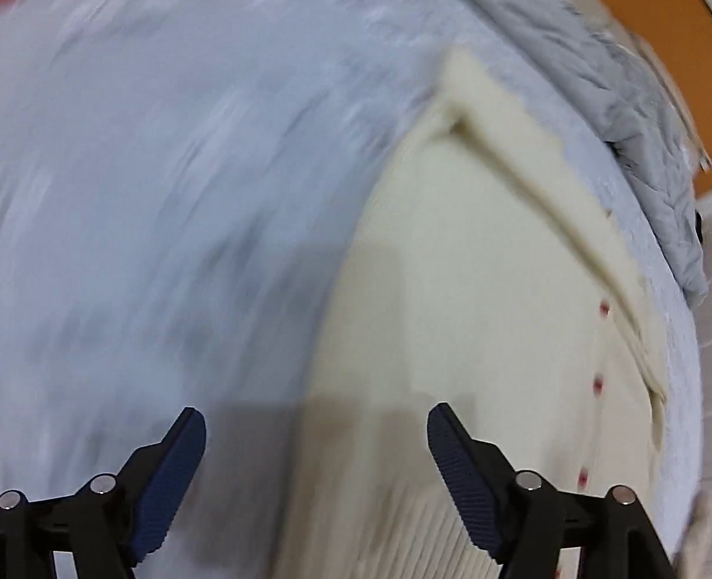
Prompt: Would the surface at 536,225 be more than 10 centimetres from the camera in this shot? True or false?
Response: true

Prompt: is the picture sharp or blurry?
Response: quite blurry

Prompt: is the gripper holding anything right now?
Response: no, its fingers are open with nothing gripped between them.

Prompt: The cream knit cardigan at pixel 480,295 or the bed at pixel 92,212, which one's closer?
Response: bed

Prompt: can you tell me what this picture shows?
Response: a cream garment with red buttons is laid out on a pale blue-grey cover, with two dark gripper fingers at the bottom of the view.

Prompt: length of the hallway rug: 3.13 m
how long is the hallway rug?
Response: 3.13 m

